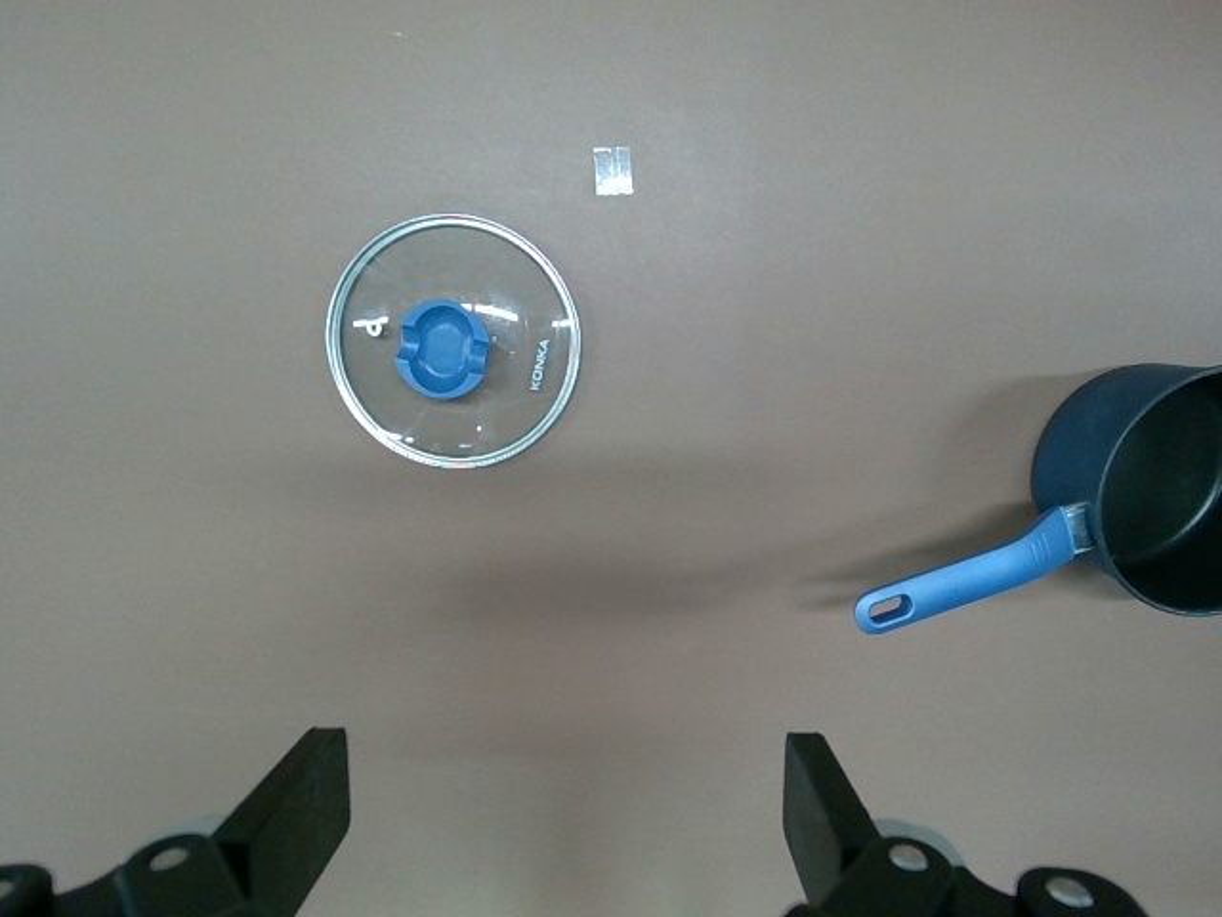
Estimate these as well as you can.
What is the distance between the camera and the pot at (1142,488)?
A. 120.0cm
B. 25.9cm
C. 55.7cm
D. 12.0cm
C
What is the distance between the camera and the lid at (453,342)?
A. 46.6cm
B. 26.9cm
A
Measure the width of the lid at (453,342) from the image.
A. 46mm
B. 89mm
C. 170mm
C
